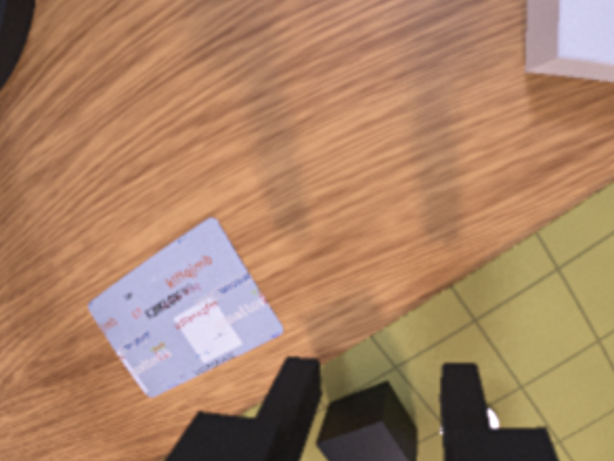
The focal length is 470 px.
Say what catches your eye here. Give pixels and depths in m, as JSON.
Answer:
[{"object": "block", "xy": [369, 438], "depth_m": 0.156}, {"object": "card", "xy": [185, 311], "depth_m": 0.196}]

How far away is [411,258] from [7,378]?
252 mm

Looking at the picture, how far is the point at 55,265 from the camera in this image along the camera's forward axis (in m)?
0.21

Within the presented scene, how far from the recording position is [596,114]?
13.9 cm

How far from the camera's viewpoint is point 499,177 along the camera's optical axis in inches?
6.01

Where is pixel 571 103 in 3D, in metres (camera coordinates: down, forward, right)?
(-0.046, 0.140, 0.088)

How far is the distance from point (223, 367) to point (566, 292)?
0.476 ft

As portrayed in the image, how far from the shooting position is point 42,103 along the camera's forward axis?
0.630 ft

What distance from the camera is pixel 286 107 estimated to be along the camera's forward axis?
16.6 centimetres

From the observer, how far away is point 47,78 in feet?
0.62

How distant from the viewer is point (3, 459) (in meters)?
0.28

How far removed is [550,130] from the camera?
14.4cm

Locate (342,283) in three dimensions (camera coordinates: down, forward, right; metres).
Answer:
(0.020, 0.176, 0.013)
